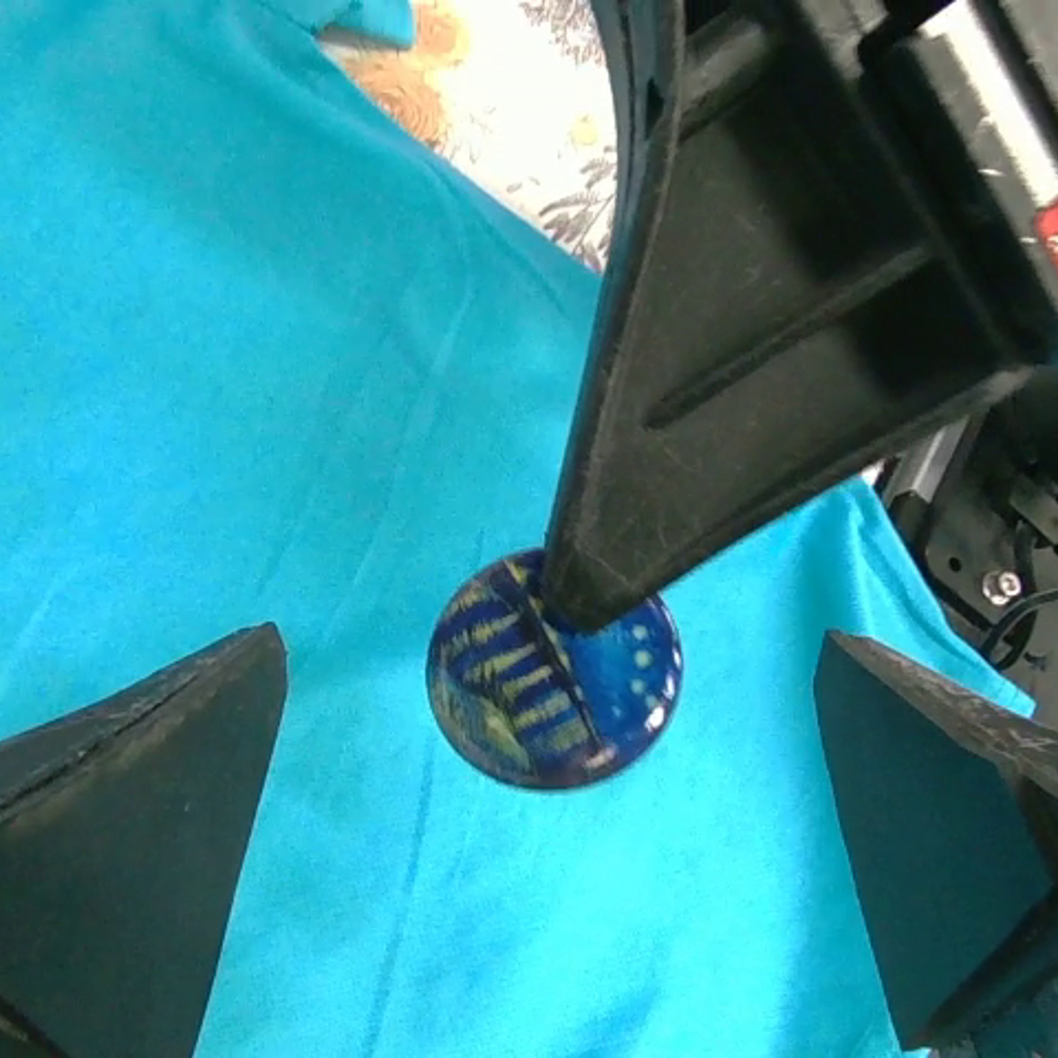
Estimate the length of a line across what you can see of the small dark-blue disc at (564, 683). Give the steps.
True size ≈ 4.3 cm
Edges: (436, 631), (665, 724)
Size in the image = √((665 − 436)² + (724 − 631)²) = 247 px
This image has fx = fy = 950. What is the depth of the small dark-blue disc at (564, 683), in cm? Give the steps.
Distance = focal length × true size / size in the image = 950 × 4.3 / 247 = 16.5 cm
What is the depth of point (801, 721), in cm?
32.9
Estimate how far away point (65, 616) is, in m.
0.262
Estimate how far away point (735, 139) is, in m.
0.141
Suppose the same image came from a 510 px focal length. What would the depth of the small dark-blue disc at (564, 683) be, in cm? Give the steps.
Distance = focal length × true size / size in the image = 510 × 4.3 / 247 = 8.9 cm
